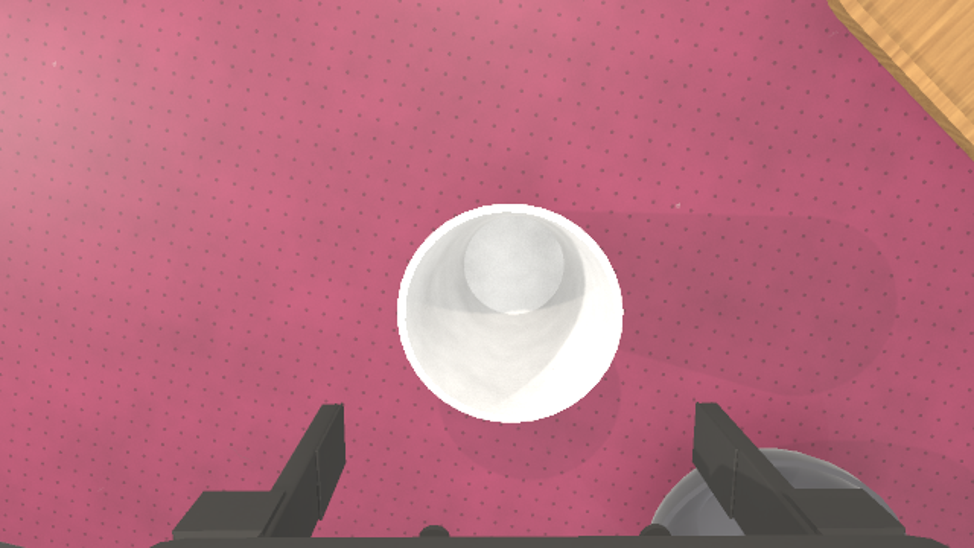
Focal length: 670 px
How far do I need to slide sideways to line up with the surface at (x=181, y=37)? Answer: Left 168 millimetres
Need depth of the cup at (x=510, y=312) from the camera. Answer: 368 millimetres
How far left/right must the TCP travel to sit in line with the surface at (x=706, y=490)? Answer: Right 119 millimetres
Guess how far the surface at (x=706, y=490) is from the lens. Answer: 380 millimetres
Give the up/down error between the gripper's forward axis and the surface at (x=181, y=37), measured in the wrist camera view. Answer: Up 126 millimetres
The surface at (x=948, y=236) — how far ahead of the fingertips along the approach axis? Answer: 189 millimetres
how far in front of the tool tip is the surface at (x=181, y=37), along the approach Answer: 217 millimetres
